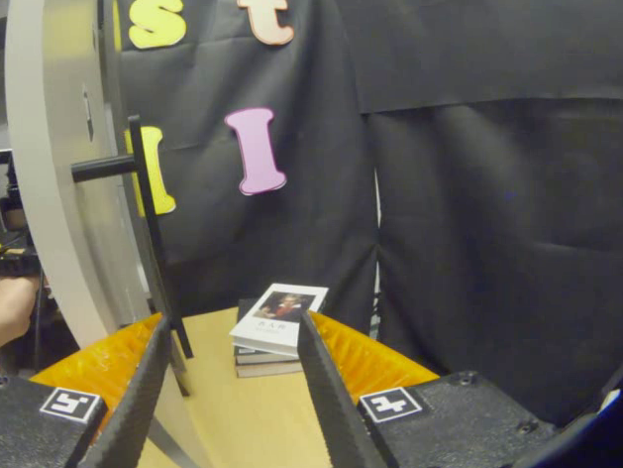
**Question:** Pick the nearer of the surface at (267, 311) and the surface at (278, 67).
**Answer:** surface at (267, 311)

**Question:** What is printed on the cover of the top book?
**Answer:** A picture of a person, with some text

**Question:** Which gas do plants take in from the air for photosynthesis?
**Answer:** Carbon dioxide

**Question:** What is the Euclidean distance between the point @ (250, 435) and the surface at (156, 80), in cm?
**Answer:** 106.6

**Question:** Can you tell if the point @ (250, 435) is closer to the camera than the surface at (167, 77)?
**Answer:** yes

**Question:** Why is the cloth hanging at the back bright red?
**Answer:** It isn't red; it's black.

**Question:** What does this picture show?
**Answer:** A gripper with two fingers faces a small stack of books on a pale wood-coloured surface, with an open door to the left and colourful letters on a black cloth behind.

